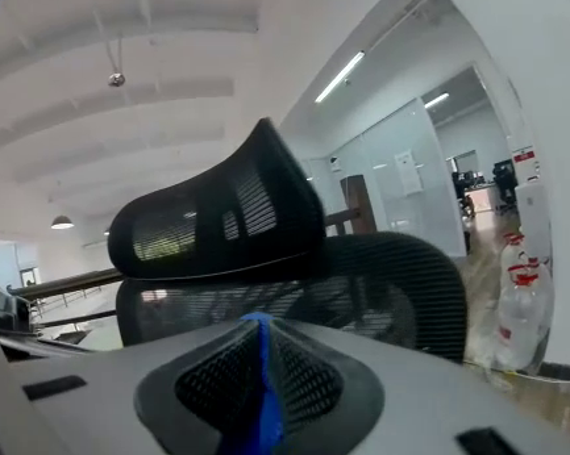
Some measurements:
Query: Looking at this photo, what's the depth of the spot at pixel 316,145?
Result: About 14.4 ft
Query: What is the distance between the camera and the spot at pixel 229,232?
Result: About 0.7 ft
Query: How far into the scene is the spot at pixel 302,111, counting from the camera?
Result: About 6.5 ft
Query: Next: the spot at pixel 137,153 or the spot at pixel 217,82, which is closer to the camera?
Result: The spot at pixel 217,82
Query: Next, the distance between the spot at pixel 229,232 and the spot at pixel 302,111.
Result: About 7.2 ft
